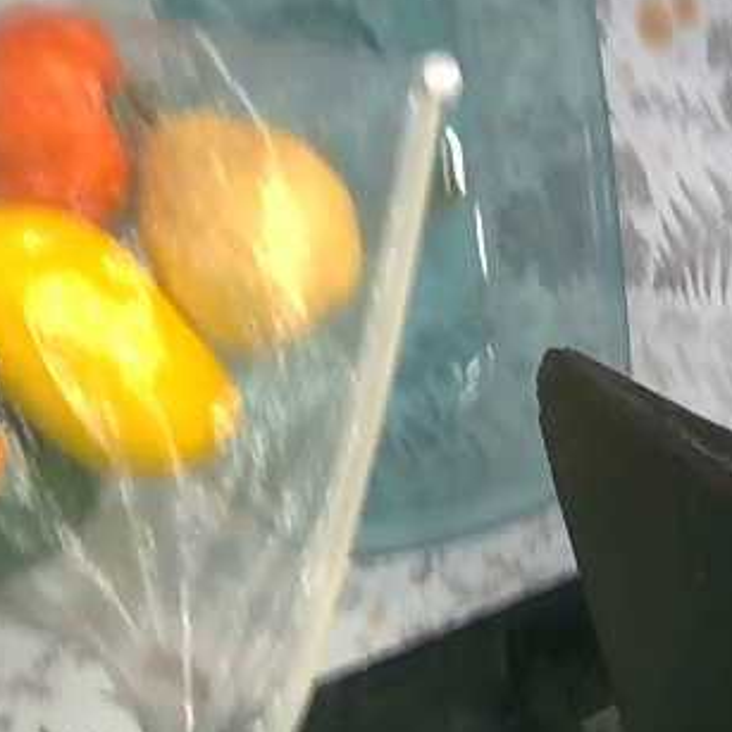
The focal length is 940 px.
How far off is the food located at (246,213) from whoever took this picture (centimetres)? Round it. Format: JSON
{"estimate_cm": 31}
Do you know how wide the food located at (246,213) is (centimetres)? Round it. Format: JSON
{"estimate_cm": 9}
